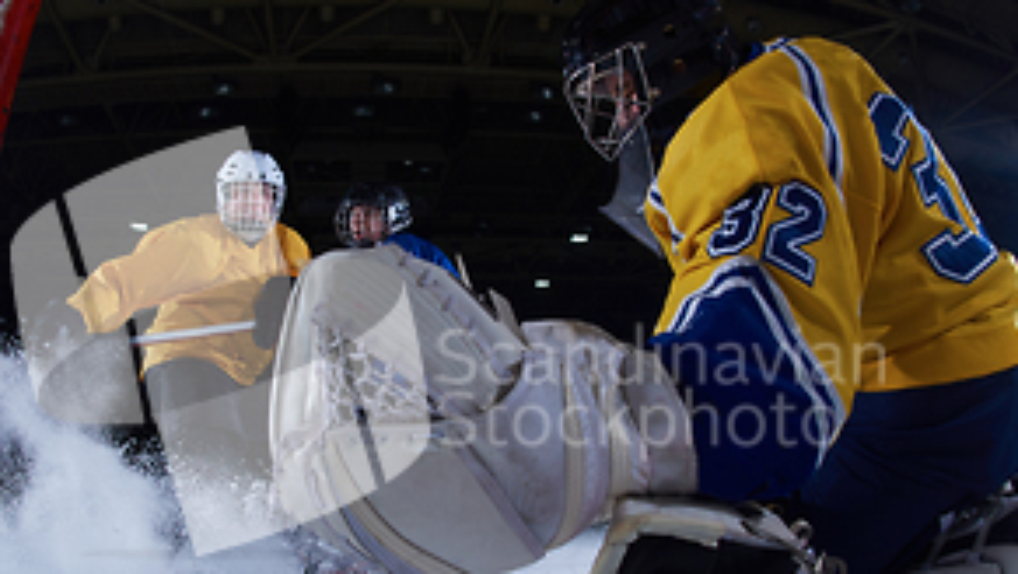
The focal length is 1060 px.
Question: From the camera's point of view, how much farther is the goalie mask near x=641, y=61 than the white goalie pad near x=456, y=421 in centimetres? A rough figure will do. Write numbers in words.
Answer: fifty-four centimetres

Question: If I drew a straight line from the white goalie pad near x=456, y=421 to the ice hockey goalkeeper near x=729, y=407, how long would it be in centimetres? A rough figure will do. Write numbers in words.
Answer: thirty-two centimetres

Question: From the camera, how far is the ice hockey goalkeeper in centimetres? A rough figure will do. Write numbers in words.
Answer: one hundred twenty-three centimetres

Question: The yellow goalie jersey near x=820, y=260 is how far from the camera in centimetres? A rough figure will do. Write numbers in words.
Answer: one hundred twenty-eight centimetres

